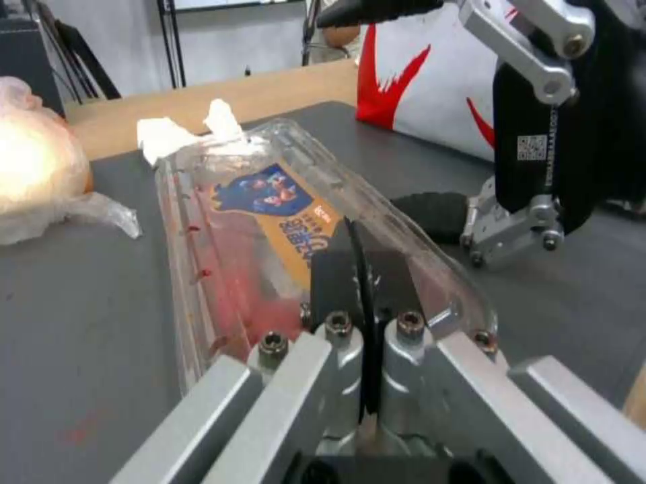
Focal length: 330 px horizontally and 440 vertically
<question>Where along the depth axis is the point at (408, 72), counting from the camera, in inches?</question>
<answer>12.7 inches</answer>
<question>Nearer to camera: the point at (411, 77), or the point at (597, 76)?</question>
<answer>the point at (597, 76)</answer>
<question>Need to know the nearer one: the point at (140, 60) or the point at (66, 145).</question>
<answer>the point at (66, 145)</answer>
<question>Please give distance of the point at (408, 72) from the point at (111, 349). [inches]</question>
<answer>11.8 inches</answer>
